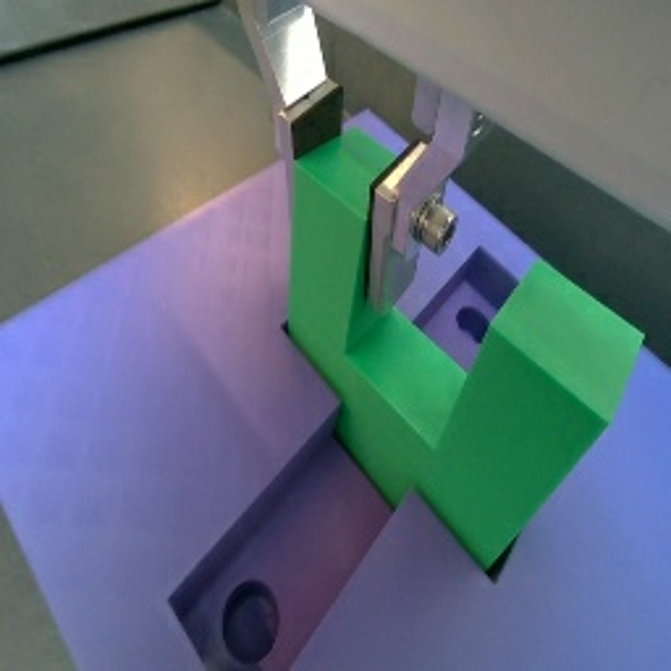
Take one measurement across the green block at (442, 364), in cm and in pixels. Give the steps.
Real size: about 9.8 cm
Opposite edges: (292, 256), (575, 459)
Size in pixels = sqrt((575 - 292)^2 + (459 - 256)^2) = 348 px
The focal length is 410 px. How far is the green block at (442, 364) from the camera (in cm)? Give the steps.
Distance = focal length * real size / size in pixels = 410 * 9.8 / 348 = 11.5 cm
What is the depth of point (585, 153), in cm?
6.5
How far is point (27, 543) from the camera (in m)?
0.116
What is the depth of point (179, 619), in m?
0.125
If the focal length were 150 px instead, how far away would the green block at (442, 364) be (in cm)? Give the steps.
Distance = focal length * real size / size in pixels = 150 * 9.8 / 348 = 4.2 cm
